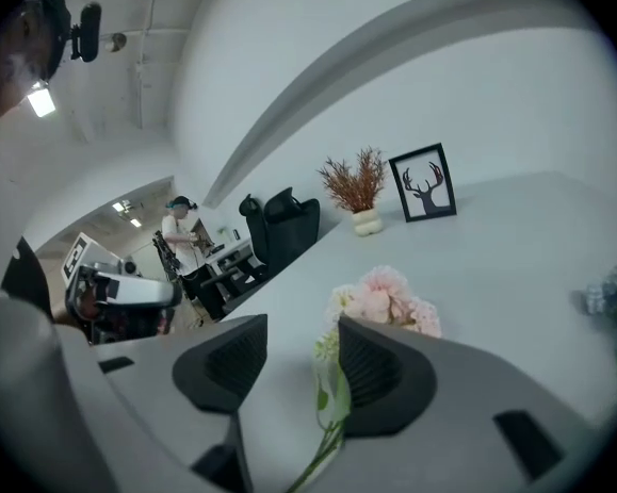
1. Answer this for the image: the spot at pixel (313,98) closer to the camera than the spot at pixel (241,146)?
(A) No
(B) Yes
(B) Yes
2. The spot at pixel (348,269) vs the spot at pixel (260,192), which is nearer the lens?
(A) the spot at pixel (348,269)
(B) the spot at pixel (260,192)
(A) the spot at pixel (348,269)
3. How far away from the viewer does the spot at pixel (331,384) sit?
(A) 8.3 cm
(B) 14.1 cm
(B) 14.1 cm
4. I'd like the distance from the camera to the spot at pixel (169,165).
(A) 83.1 cm
(B) 385.9 cm
(C) 38.5 cm
(D) 179.0 cm
(D) 179.0 cm
5. Camera distance of the spot at pixel (401,170)?
(A) 39.8 cm
(B) 84.9 cm
(C) 58.2 cm
(D) 27.3 cm
(A) 39.8 cm
